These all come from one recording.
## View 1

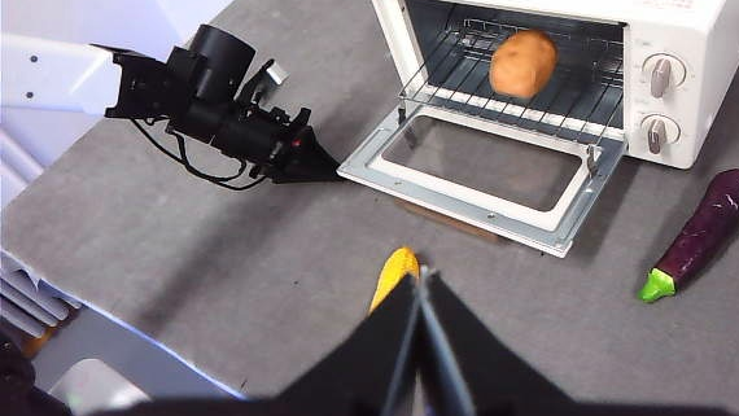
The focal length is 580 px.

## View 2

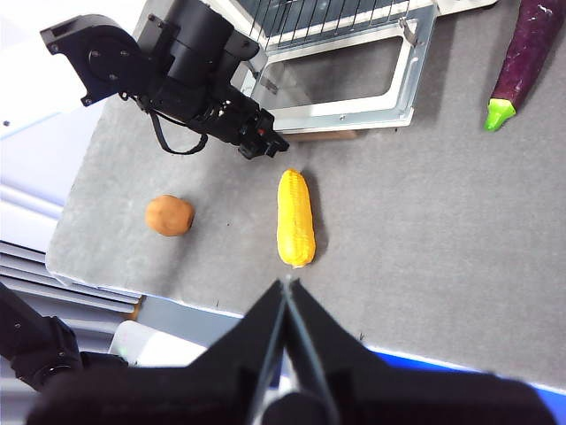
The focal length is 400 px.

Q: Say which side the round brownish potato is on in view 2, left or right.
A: left
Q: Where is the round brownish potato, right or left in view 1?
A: right
